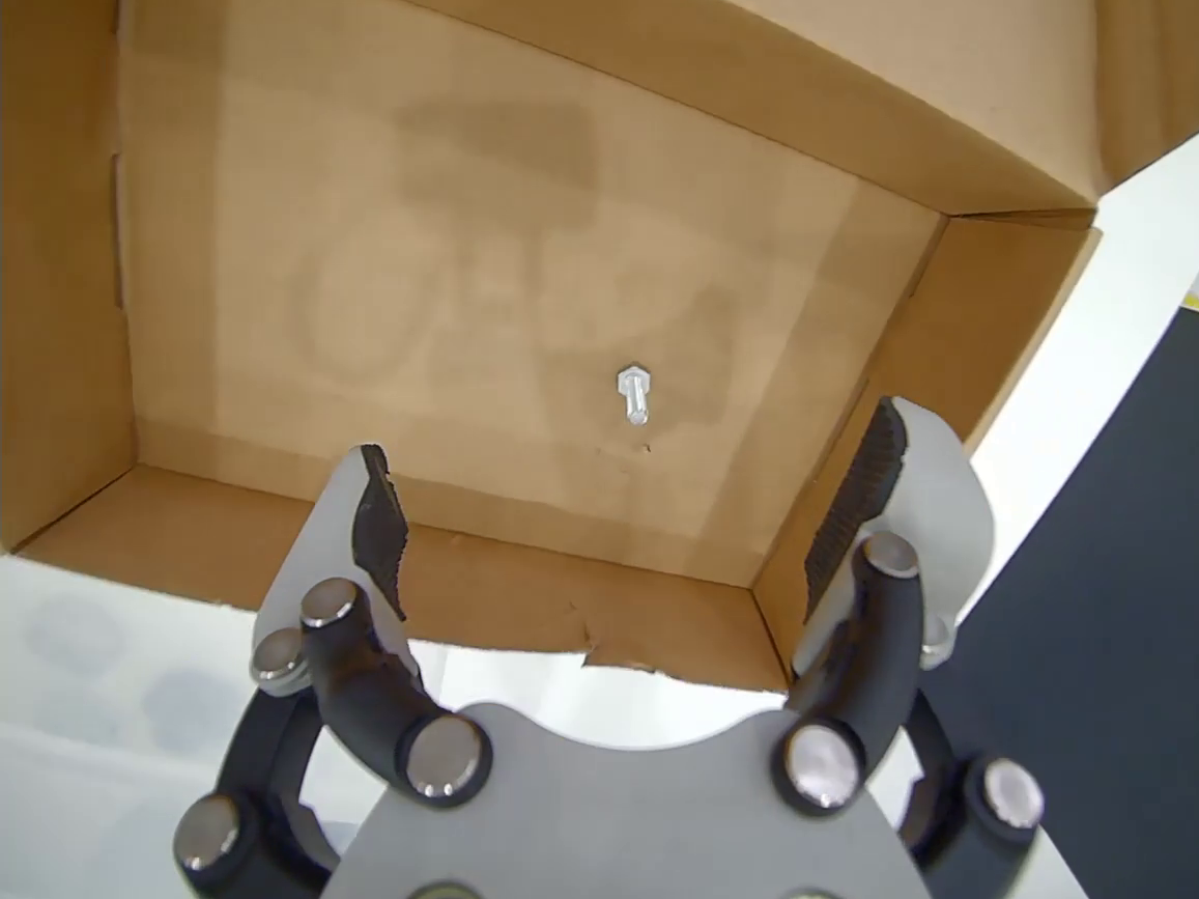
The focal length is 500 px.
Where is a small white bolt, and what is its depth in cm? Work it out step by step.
Location: (633, 383)
Edge pixels: (634, 365), (634, 424)
Span in the image = 424 − 365 = 59 px
Physical span ≈ 2.6 cm
Distance = focal length × physical span ÷ span in the image = 500 × 2.6 ÷ 59 = 22.0 cm
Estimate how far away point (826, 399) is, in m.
0.227
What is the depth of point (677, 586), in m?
0.258
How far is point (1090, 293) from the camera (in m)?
0.216
